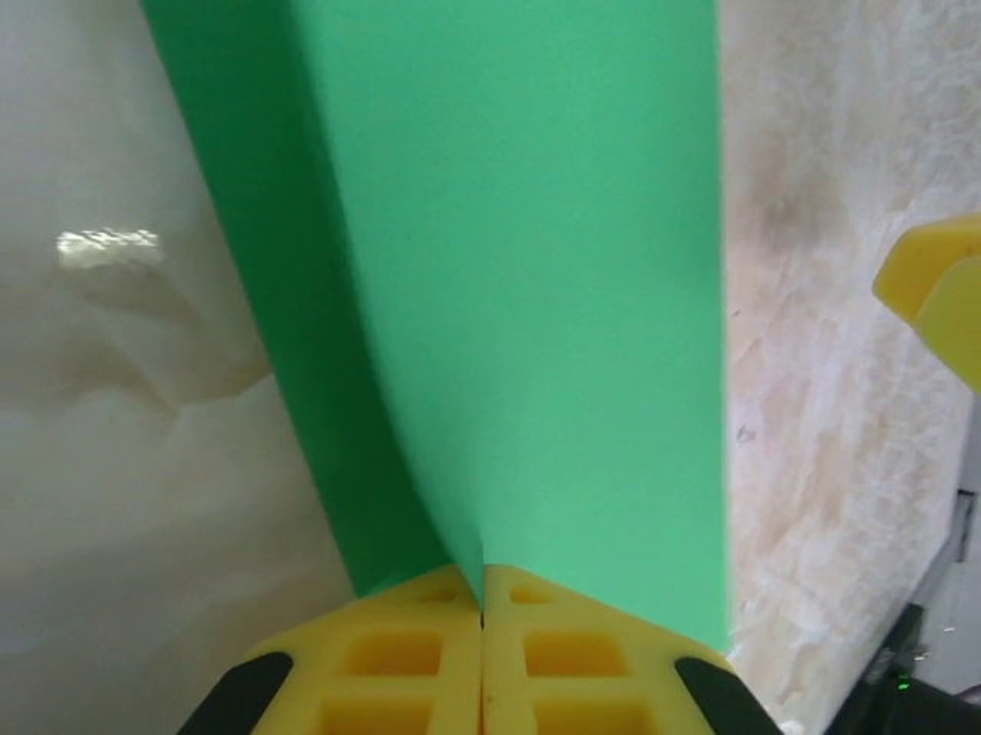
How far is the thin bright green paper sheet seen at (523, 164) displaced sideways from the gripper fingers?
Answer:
right 0.6cm
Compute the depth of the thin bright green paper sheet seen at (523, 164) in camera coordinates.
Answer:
10.5cm
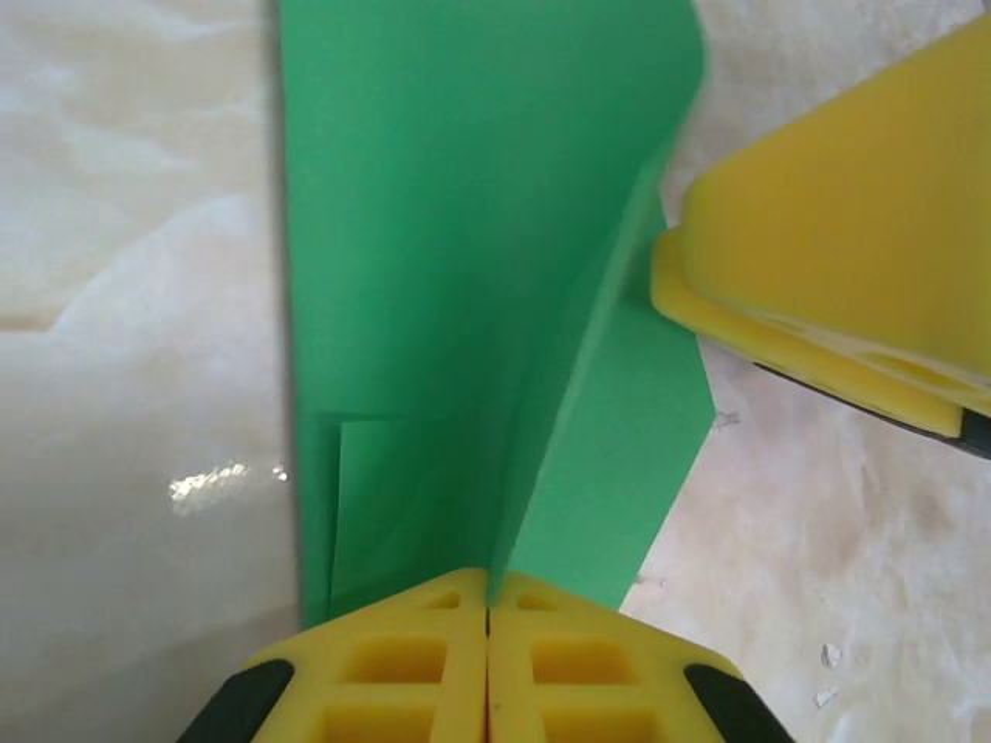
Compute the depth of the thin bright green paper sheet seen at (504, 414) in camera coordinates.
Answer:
11.3cm
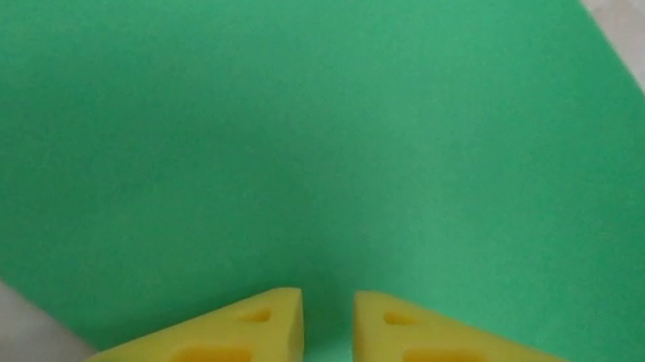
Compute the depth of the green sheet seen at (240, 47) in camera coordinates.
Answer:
8.6cm
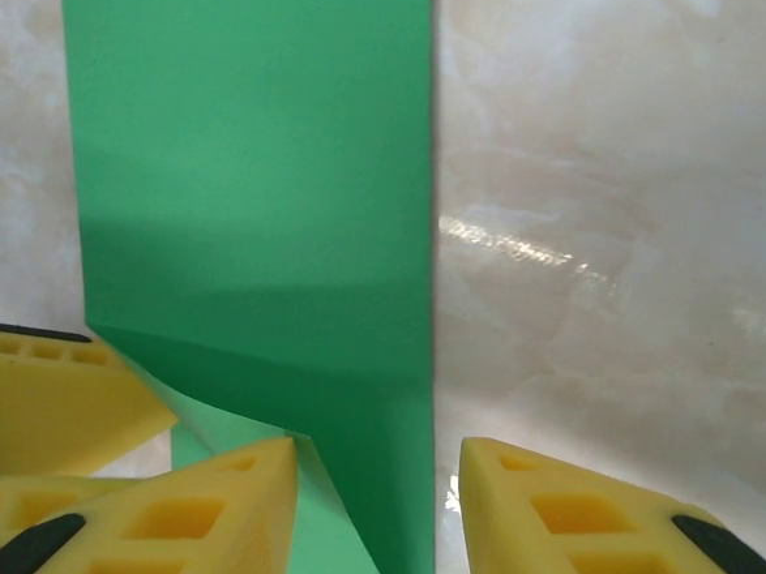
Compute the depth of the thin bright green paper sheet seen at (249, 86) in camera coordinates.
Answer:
15.4cm
